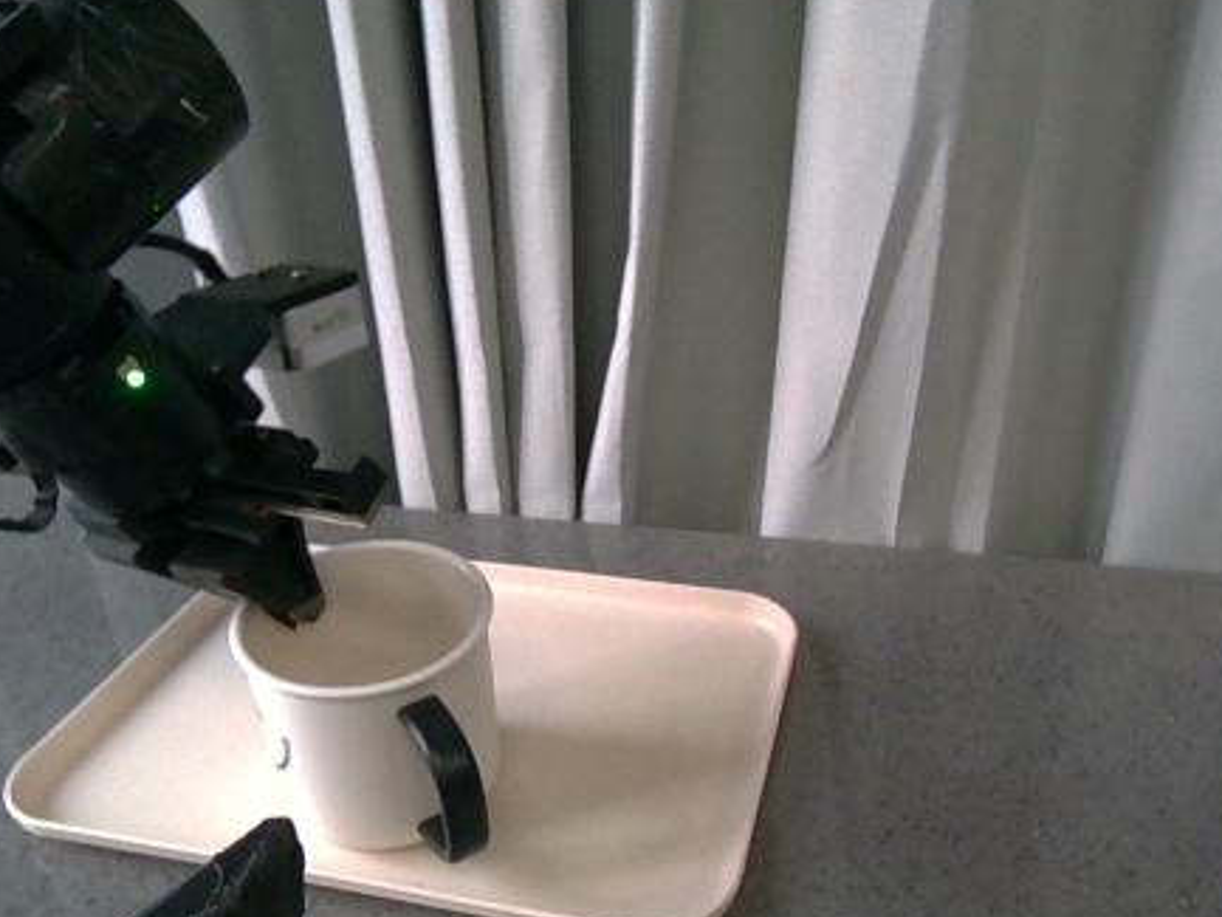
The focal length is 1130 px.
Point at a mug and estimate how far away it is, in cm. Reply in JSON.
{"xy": [373, 692], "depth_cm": 37.2}
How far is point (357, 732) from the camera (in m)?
0.385
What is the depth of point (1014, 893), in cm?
41.2
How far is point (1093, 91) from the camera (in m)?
0.493
